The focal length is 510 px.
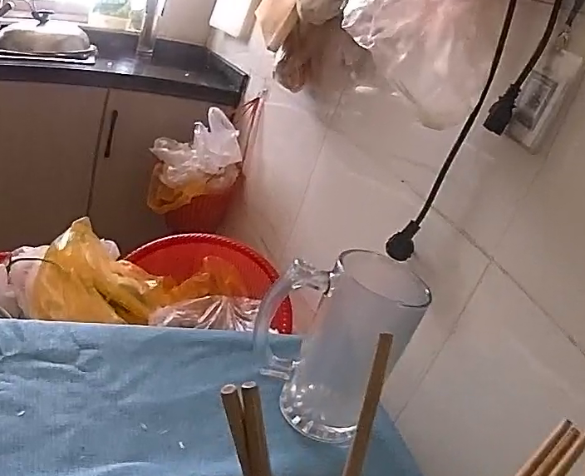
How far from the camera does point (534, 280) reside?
47.9 cm

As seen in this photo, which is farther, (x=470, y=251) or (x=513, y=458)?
(x=470, y=251)

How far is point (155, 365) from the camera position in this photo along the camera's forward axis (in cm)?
42.9

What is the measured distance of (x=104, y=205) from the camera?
1.333m

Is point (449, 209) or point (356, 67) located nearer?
point (449, 209)

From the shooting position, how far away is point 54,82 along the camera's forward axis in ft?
3.745

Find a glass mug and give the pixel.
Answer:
(351, 350)

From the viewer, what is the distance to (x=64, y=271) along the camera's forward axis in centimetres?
69.5

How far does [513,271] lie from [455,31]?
288 mm

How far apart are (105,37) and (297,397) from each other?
1.554 metres

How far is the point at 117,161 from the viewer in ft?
4.237

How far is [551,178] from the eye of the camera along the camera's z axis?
1.564 feet

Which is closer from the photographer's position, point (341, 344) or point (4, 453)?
point (4, 453)

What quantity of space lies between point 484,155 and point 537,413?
0.293 m

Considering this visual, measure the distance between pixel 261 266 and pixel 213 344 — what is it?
37.8 centimetres

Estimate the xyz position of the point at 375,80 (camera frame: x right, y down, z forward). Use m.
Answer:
(0.129, -0.255, 0.782)

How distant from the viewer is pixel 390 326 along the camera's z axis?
1.232 feet

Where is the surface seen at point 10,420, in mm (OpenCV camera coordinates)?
(-211, 125, 320)
